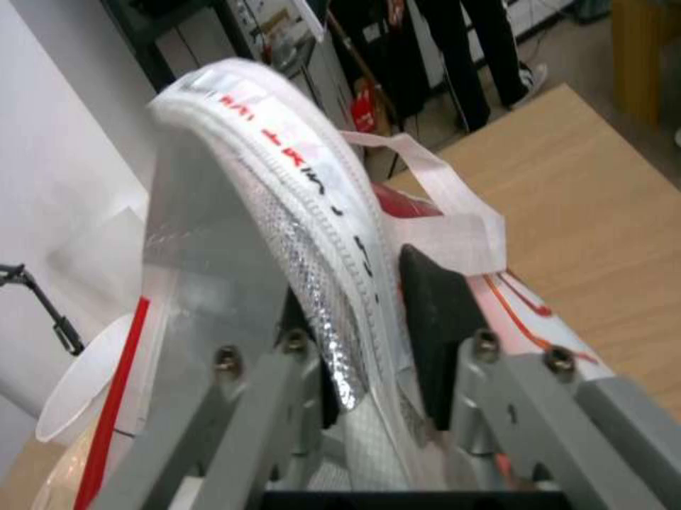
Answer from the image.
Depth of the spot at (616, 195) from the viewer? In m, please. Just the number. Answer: 0.424
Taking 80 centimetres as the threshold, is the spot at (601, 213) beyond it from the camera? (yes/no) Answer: No
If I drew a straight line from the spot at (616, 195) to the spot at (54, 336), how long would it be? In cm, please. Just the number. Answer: 133.9
